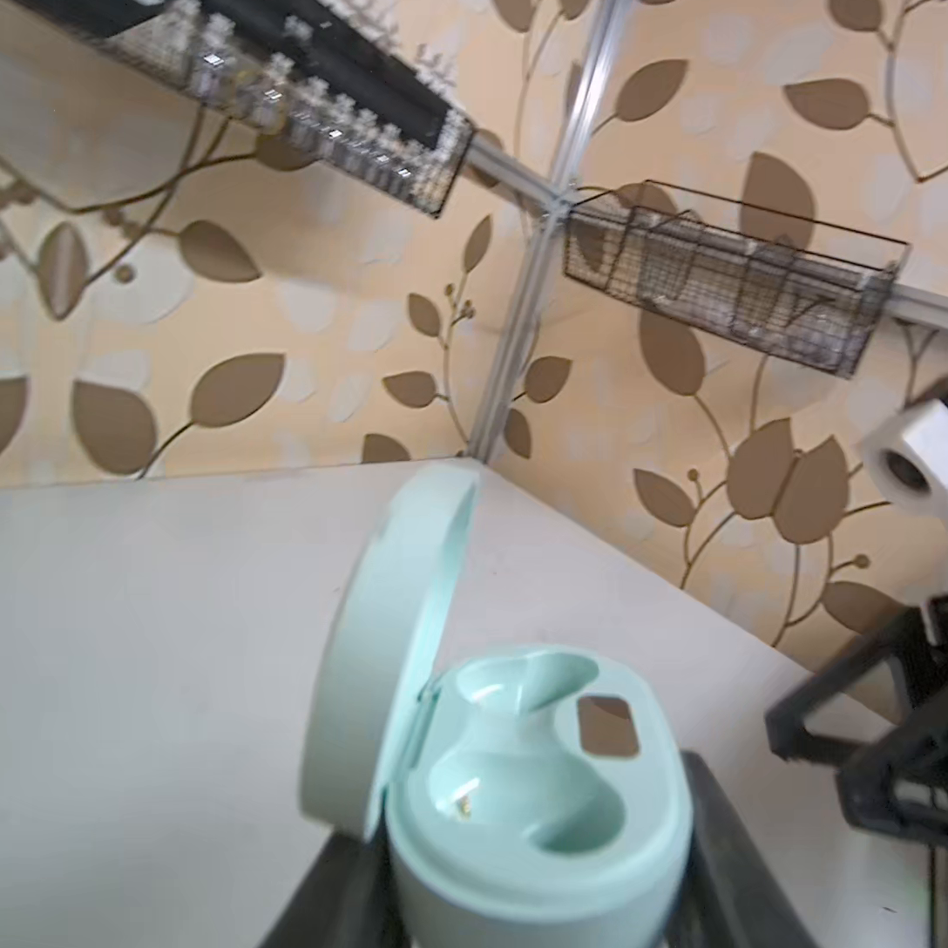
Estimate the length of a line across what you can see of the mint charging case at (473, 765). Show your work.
True span ≈ 4.2 cm
Edges: (388, 834), (606, 659)
Apparent span = √((606 - 388)² + (834 - 659)²) = 280 px
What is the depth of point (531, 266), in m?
0.94
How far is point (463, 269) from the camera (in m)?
0.84
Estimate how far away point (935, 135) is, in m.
0.66
